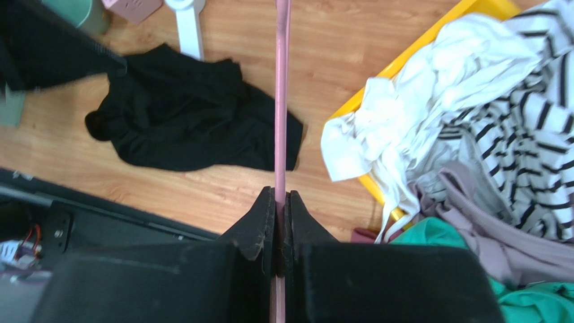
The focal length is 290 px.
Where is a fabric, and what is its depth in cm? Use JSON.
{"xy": [184, 118], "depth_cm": 40.9}
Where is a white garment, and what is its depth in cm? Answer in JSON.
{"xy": [473, 64], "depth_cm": 29.2}
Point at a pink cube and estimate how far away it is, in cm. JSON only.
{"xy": [132, 14], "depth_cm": 44.8}
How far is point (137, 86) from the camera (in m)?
0.440
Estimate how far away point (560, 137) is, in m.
0.250
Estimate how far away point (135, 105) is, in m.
0.427
